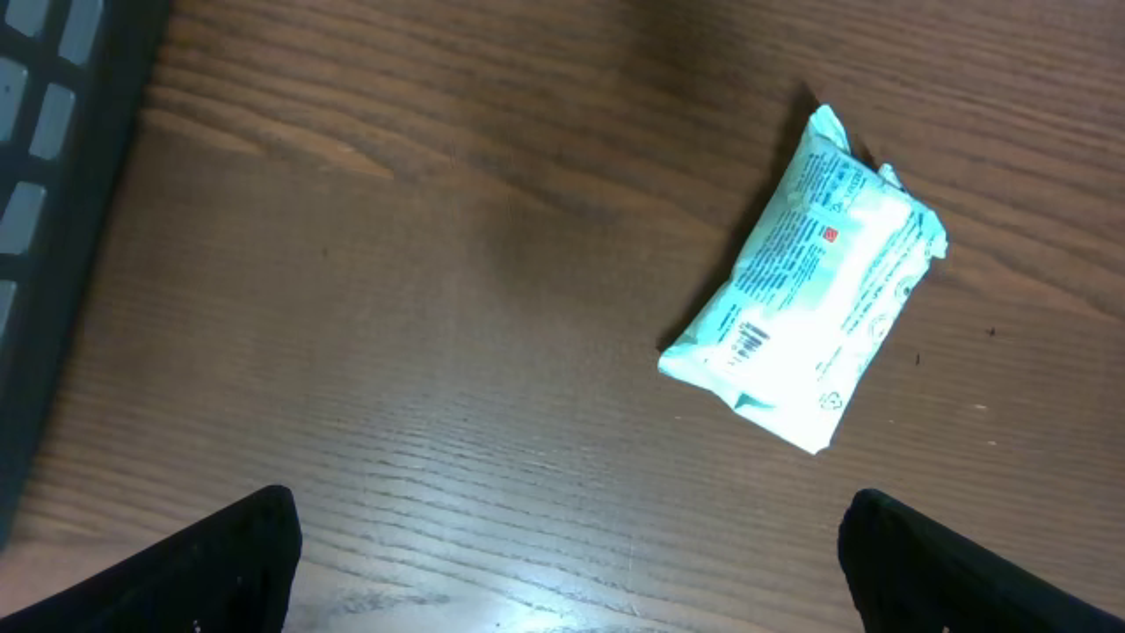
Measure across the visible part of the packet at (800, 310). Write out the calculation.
Physical size ~ 13.4 cm
Edges: (737, 412), (891, 167)
Apparent size = sqrt((891 - 737)**2 + (412 - 167)**2) = 289 px
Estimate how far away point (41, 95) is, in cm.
19.4
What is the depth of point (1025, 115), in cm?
27.3
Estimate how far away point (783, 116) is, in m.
0.27
